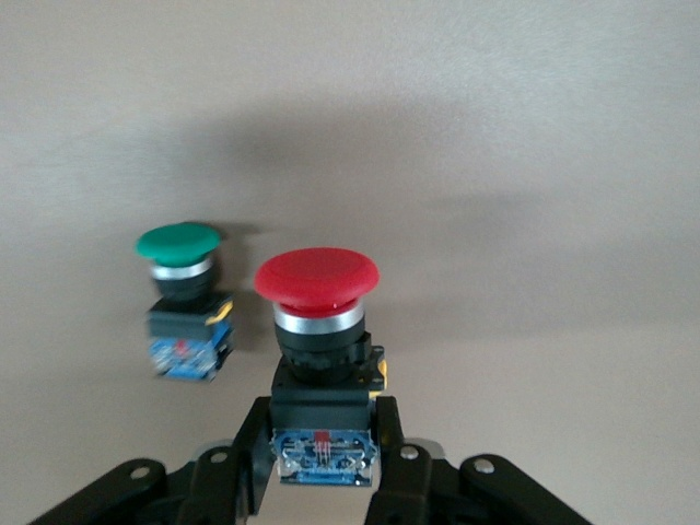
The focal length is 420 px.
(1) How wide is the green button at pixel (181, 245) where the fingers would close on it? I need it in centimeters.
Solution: Approximately 3.7cm.
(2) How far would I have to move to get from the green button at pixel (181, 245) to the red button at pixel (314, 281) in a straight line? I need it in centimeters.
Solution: 10.1cm
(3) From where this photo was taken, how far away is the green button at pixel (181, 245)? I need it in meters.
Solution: It's about 0.204m away.
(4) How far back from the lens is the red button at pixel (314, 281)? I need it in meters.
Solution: Roughly 0.133m from the viewpoint.
